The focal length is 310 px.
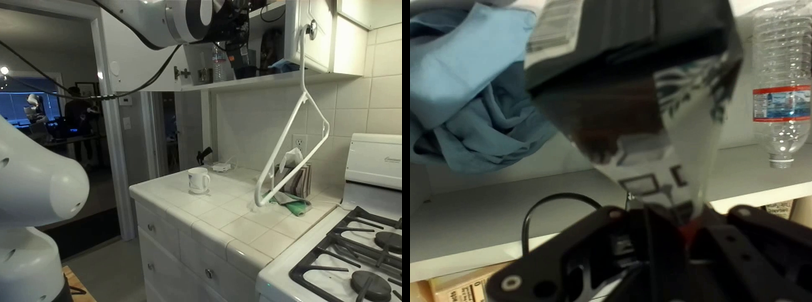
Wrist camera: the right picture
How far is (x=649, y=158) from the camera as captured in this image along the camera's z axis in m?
0.08

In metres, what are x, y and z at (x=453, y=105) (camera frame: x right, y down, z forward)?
(-0.157, -0.045, 0.303)

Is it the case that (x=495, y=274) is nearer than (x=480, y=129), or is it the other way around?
(x=495, y=274)

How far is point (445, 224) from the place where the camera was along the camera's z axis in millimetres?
364

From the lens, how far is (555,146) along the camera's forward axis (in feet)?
1.75

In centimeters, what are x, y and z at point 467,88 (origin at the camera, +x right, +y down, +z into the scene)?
(-13.6, -5.9, 28.8)

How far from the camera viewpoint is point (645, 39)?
0.227ft

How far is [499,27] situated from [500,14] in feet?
0.03

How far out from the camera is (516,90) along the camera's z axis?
358 millimetres

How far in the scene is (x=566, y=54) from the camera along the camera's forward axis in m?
0.07

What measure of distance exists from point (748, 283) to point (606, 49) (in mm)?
67

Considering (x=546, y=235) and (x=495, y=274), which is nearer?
(x=495, y=274)

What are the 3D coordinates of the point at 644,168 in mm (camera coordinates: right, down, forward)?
(9, 5, 82)

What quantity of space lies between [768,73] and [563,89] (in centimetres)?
36.9

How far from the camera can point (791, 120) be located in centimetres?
36.3

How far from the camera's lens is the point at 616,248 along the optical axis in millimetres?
120

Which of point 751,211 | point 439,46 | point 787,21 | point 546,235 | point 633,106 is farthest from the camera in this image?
point 787,21

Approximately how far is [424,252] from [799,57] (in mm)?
455

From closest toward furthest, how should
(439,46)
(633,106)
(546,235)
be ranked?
(633,106)
(439,46)
(546,235)

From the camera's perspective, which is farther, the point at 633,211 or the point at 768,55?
the point at 768,55

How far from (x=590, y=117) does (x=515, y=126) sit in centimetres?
28.9

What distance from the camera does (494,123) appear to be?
0.33 meters

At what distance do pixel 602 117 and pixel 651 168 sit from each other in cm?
1.9
